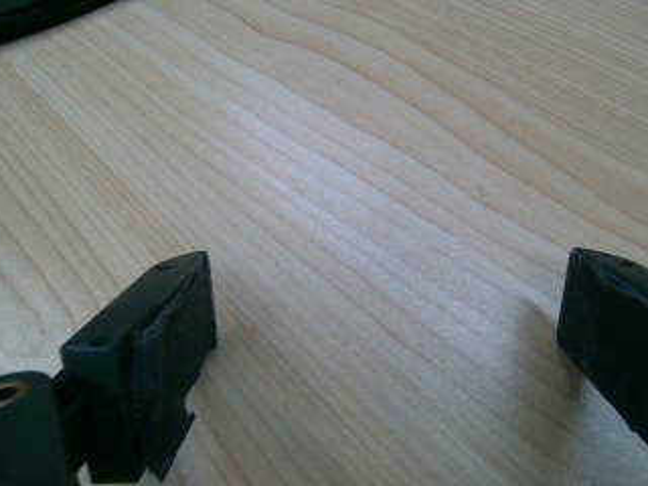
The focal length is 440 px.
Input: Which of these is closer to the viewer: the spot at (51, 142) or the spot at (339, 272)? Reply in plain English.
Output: The spot at (339, 272) is in front.
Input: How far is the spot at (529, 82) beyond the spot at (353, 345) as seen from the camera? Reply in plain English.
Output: 1.5 inches farther.
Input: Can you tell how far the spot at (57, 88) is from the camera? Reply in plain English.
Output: The spot at (57, 88) sits about 5.7 inches away.
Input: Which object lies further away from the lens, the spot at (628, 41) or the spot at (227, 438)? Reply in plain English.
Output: The spot at (628, 41) is further away.
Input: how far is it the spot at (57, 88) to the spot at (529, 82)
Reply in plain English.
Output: Just about 6.0 inches.
